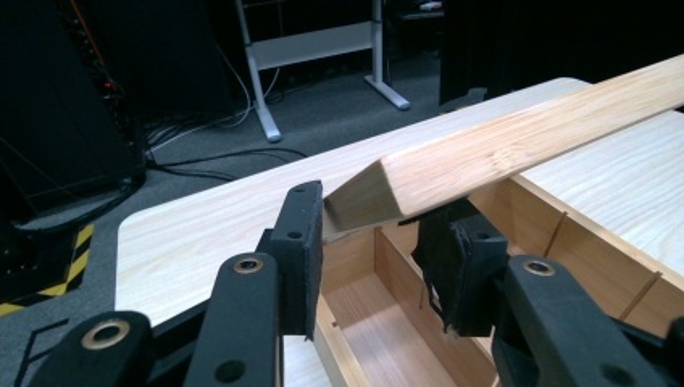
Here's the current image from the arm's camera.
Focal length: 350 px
The lid at <517, 145> lies at roughly 0.08 meters from the camera.
The distance between the camera and the spot at <94, 112> comes out to 1.36 meters.
From the lens, the spot at <115, 36> is about 1.75 meters away.
Of the spot at <50, 50> and the spot at <81, 191>, the one in front from the camera's view is the spot at <50, 50>.
The spot at <333, 186> lies at roughly 0.46 meters from the camera.
The spot at <439, 341> has a depth from the camera of 0.26 meters.
The image puts the spot at <405, 84> at a depth of 2.30 meters.
